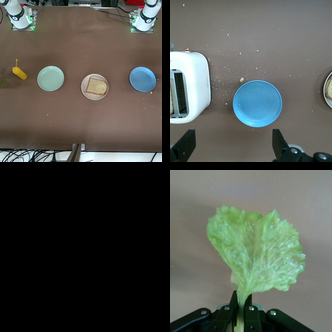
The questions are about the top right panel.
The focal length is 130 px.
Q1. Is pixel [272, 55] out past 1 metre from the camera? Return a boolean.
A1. False

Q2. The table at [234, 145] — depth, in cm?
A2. Around 58.4 centimetres.

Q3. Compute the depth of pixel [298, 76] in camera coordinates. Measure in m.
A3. Around 0.538 metres.

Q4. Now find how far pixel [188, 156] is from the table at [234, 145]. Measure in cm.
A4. Around 50.7 centimetres.

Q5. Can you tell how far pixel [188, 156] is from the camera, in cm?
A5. Around 12.5 centimetres.

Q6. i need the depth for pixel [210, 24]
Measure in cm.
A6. Around 49.4 centimetres.

